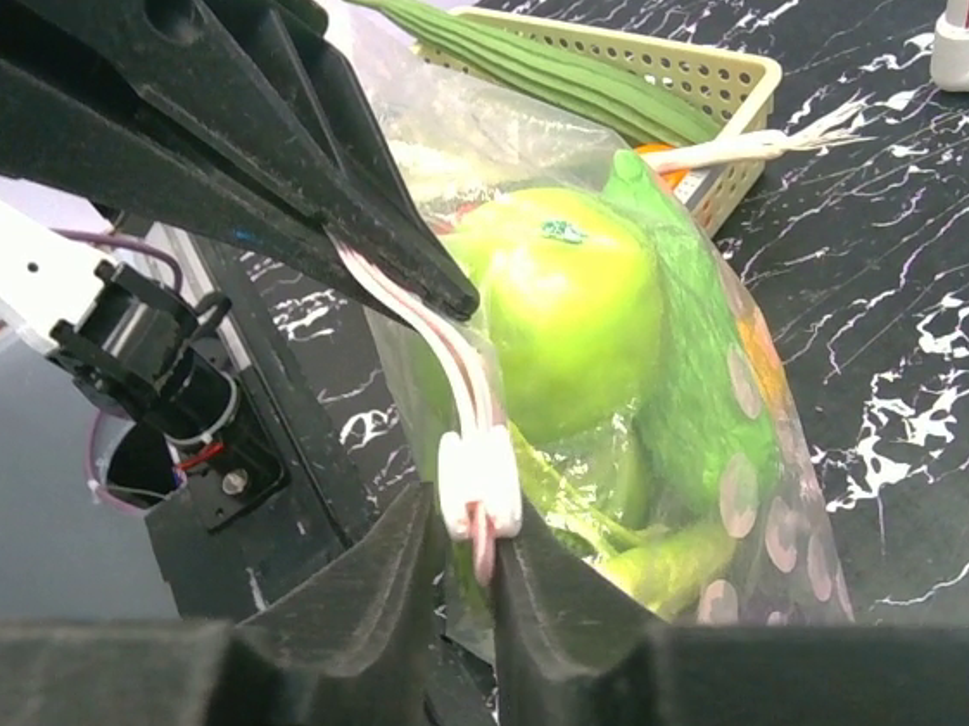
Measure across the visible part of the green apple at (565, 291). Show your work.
True size ≈ 6.4 cm
Edges: (527, 191), (612, 414)
Size in pixels = √((612 − 527)² + (414 − 191)²) = 239 px
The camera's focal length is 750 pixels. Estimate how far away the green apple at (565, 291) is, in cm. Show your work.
Depth = focal length × true size / size in pixels = 750 × 6.4 / 239 = 20.1 cm
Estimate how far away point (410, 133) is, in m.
0.22
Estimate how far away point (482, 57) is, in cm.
55.9
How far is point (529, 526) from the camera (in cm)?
11.8
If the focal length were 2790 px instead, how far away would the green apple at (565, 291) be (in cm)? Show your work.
Depth = focal length × true size / size in pixels = 2790 × 6.4 / 239 = 74.7 cm
